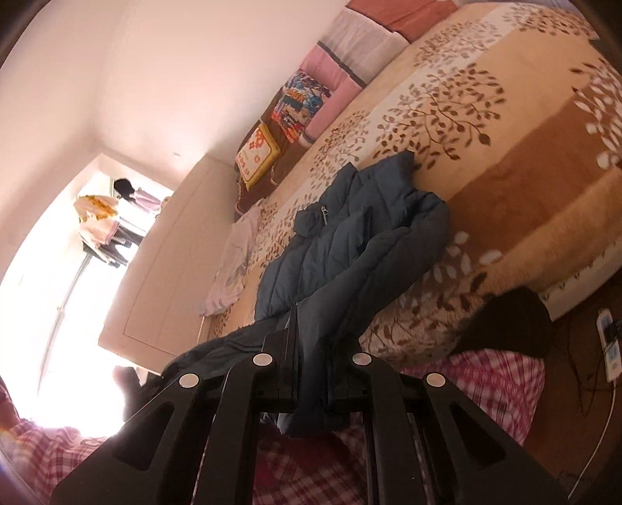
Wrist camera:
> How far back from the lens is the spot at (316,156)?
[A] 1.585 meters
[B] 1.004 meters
B
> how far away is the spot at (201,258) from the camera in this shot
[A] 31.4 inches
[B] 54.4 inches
B
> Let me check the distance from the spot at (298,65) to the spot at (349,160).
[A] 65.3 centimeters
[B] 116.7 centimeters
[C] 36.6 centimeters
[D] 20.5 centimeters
B
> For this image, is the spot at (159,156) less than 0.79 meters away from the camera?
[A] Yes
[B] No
B
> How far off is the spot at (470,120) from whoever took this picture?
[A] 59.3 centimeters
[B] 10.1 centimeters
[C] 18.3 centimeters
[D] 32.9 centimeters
D
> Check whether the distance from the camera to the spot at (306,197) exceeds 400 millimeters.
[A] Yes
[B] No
A
